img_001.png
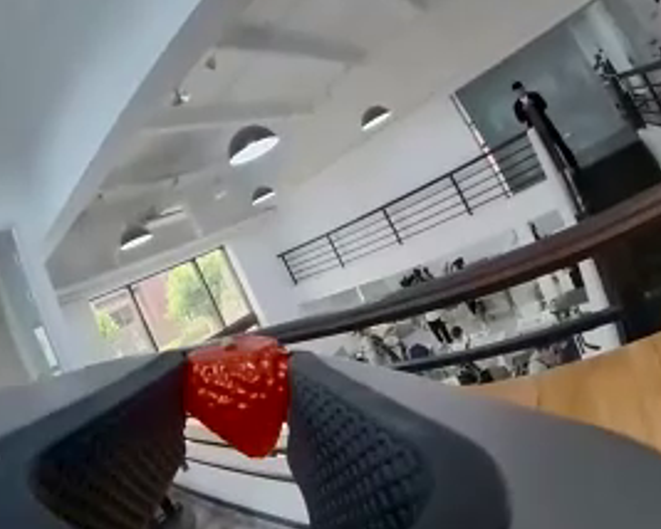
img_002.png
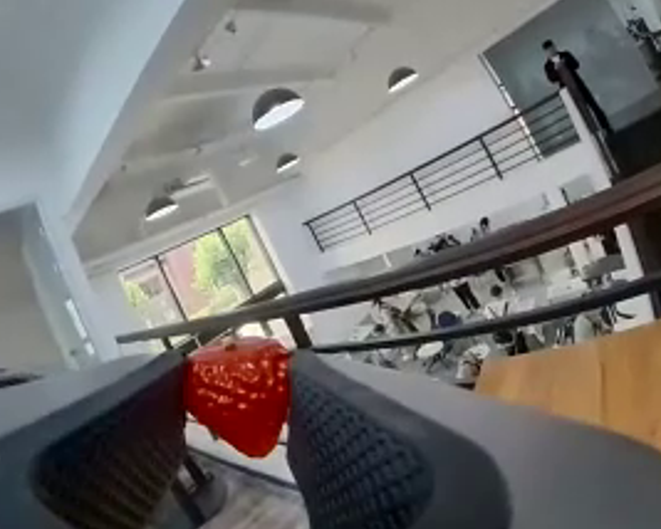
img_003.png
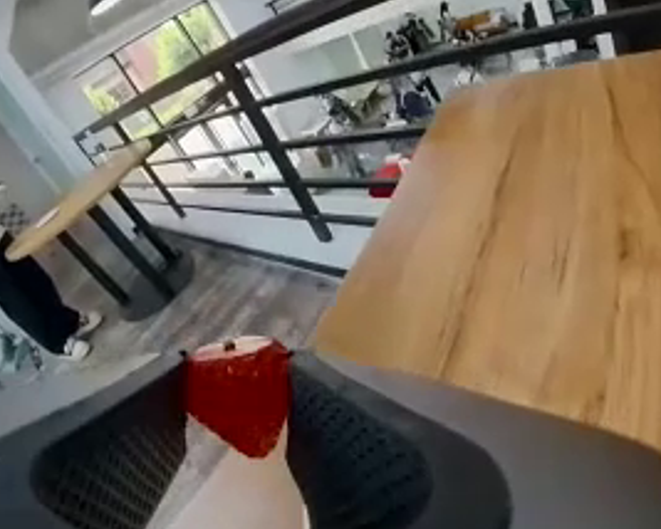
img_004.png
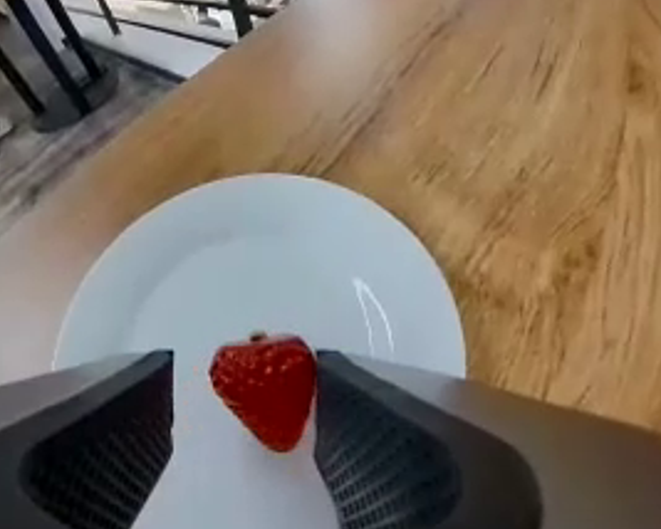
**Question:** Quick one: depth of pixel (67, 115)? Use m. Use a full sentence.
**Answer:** Pixel (67, 115) appears at a camera distance of 1.37 m.

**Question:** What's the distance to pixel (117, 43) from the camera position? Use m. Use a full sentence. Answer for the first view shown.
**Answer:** The camera is separated from pixel (117, 43) by 1.10 m.

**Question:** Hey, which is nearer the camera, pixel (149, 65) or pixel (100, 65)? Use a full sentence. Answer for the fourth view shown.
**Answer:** Of pixel (149, 65) and pixel (100, 65), the shallower in depth is pixel (149, 65).

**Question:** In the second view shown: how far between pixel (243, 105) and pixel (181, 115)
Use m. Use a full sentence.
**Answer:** The segment joining pixel (243, 105) and pixel (181, 115) has a length of 0.96 m.

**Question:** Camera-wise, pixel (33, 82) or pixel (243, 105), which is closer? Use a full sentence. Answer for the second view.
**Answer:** Of pixel (33, 82) and pixel (243, 105), the shallower in depth is pixel (33, 82).

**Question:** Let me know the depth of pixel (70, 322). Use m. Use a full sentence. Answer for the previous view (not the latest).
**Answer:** Seen from the camera, pixel (70, 322) lies at a depth of 1.90 m.

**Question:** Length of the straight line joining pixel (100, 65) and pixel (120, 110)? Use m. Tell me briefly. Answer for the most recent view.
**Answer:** Straight-line distance, pixel (100, 65) to pixel (120, 110): 0.55 m.

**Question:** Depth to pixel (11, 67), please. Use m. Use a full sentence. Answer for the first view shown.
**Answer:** The distance between the camera and pixel (11, 67) comes out to 1.75 m.

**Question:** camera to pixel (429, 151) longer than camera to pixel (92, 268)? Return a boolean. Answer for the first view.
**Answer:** true

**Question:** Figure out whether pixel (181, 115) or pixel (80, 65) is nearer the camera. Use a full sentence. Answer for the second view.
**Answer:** Comparing how far pixel (80, 65) and pixel (181, 115) are from the camera, the nearer is pixel (80, 65).

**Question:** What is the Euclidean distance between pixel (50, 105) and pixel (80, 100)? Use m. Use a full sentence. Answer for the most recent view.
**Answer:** Measured in 3D, the distance from pixel (50, 105) to pixel (80, 100) is 0.33 m.

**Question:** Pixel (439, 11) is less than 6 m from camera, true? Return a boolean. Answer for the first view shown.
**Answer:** true

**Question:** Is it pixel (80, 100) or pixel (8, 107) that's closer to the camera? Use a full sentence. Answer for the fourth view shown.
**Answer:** Pixel (80, 100) and pixel (8, 107) differ in depth, and the closer of them is pixel (80, 100).

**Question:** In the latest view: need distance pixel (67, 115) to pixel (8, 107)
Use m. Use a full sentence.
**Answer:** Pixel (67, 115) and pixel (8, 107) sit about 0.73 m from each other.

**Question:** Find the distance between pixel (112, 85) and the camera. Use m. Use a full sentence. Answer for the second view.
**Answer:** Pixel (112, 85) is at a depth of 1.27 m.

